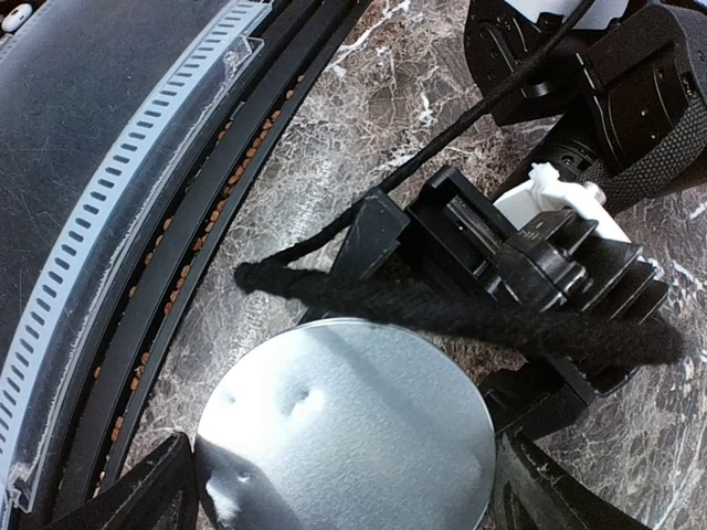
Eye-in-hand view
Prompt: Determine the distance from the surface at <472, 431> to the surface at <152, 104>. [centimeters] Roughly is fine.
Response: Straight-line distance, the surface at <472, 431> to the surface at <152, 104>: 30 centimeters.

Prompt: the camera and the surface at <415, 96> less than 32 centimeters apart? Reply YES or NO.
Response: YES.

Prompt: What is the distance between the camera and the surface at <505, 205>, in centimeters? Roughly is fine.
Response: In this image, the depth of the surface at <505, 205> is roughly 13 centimeters.

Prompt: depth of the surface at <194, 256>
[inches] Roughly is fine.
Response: The surface at <194, 256> sits 9 inches from the camera.

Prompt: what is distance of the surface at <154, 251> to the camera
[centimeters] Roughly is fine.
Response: In camera coordinates, the surface at <154, 251> has a depth of 22 centimeters.

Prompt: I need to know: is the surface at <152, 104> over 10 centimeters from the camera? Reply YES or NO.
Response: YES.

